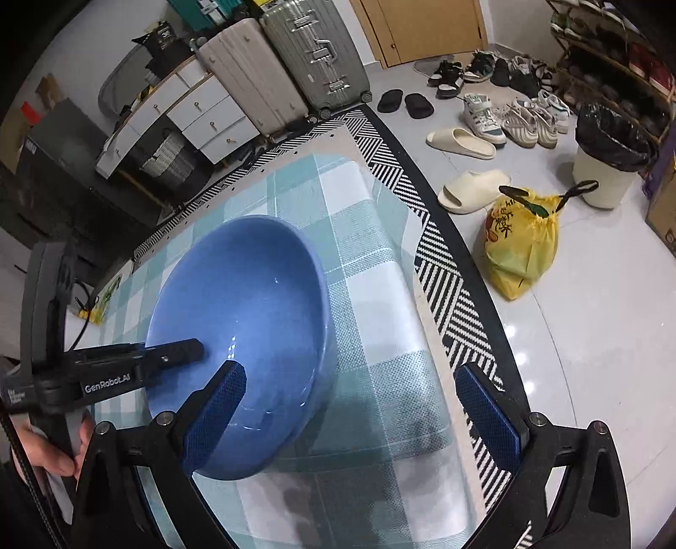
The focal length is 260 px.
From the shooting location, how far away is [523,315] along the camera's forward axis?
535mm

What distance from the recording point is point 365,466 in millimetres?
154

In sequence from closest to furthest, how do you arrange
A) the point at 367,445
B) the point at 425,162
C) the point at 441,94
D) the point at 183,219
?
1. the point at 367,445
2. the point at 425,162
3. the point at 441,94
4. the point at 183,219

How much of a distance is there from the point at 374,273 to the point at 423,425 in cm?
12.3

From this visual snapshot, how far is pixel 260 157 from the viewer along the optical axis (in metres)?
1.243

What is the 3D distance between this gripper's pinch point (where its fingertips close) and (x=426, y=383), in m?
0.068

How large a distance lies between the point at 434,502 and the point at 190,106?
1613 mm

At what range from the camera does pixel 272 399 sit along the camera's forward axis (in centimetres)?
17.7

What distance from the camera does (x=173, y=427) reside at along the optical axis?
62 mm

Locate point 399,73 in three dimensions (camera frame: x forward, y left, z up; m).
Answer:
(1.212, -0.323, 1.420)

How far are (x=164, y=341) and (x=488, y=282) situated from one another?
0.665 meters

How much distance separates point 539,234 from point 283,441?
56.9 cm

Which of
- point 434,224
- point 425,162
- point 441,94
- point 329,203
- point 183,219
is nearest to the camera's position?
point 329,203

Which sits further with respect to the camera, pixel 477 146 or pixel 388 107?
pixel 388 107

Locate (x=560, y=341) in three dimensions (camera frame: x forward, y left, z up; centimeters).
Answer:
(47.5, -51.9, -11.9)

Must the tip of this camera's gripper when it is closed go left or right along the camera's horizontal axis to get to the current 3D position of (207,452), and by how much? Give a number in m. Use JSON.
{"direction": "left", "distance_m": 0.052}

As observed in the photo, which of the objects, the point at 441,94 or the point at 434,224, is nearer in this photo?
the point at 434,224

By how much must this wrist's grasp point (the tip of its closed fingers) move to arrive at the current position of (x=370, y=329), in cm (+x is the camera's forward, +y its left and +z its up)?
(6.4, -1.5, 0.9)

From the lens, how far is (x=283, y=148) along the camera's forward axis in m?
1.194

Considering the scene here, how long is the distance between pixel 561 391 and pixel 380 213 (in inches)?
23.69

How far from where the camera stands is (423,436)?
0.150 m

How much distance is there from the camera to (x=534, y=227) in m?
0.421

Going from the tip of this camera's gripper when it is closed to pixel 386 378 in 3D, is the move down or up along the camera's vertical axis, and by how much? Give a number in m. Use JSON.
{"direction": "down", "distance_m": 0.024}

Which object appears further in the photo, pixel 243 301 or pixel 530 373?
pixel 530 373

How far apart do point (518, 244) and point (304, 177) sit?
458mm

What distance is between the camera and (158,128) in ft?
3.830

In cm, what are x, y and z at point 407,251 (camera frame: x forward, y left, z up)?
(31.6, -7.2, 5.1)
